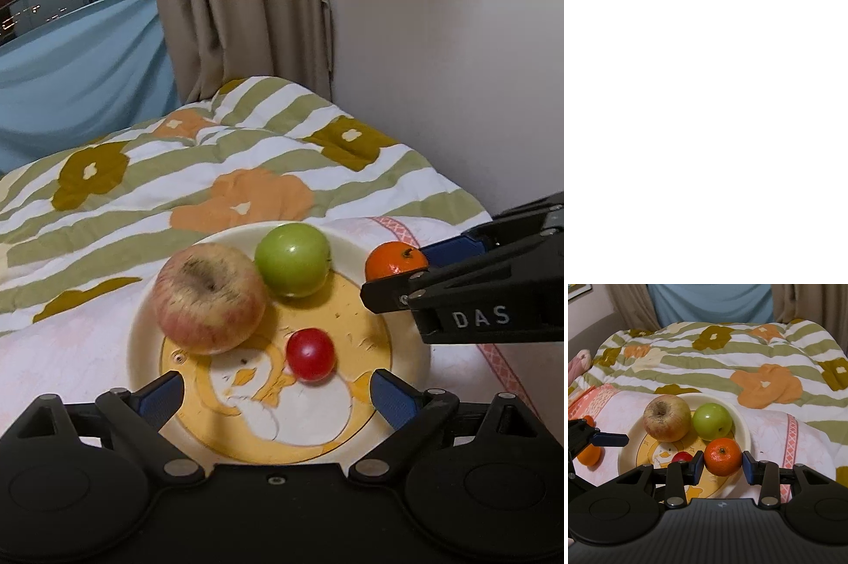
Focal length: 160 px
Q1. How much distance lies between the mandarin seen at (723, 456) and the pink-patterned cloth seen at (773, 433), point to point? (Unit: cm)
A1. Just about 13.4 cm.

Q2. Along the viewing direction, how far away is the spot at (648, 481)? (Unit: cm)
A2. About 8.0 cm.

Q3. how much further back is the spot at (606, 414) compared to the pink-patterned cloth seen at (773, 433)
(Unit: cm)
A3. About 12.8 cm further away.

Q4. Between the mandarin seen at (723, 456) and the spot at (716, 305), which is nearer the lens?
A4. The mandarin seen at (723, 456) is closest.

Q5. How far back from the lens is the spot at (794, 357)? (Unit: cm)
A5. 57.2 cm from the camera.

